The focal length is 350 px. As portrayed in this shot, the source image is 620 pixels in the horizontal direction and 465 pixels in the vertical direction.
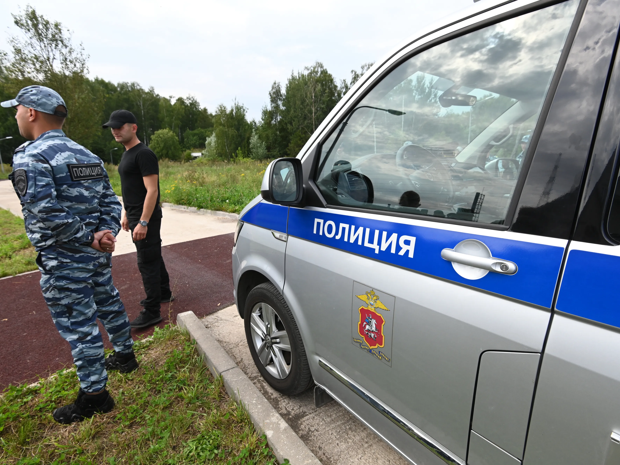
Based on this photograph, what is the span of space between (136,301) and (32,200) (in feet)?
8.75

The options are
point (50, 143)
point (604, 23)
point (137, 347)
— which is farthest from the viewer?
point (137, 347)

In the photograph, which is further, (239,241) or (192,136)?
(192,136)

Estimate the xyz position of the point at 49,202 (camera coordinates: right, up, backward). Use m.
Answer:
(-1.51, 0.17, -2.04)

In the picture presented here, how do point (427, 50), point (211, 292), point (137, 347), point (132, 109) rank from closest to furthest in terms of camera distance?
point (427, 50)
point (137, 347)
point (211, 292)
point (132, 109)

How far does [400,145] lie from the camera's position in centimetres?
168

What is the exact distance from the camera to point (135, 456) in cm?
195

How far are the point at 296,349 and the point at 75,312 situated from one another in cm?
146

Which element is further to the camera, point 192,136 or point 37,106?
point 192,136

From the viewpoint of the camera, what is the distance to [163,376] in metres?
2.63

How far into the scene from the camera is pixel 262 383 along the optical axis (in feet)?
8.84

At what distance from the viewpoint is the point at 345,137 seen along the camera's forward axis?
190 cm

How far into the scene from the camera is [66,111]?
2.39m

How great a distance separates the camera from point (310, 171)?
6.48ft

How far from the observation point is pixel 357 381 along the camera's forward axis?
1715mm

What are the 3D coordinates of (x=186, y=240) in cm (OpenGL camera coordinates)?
(-249, -16, -703)

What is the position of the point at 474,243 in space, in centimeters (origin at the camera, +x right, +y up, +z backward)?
(55, -4, -115)

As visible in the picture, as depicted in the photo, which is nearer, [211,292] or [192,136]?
[211,292]

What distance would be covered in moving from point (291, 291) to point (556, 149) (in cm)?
146

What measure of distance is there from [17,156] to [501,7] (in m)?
2.55

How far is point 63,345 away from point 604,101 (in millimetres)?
4266

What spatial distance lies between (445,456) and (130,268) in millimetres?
5449

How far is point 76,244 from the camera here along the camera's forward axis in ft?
7.31
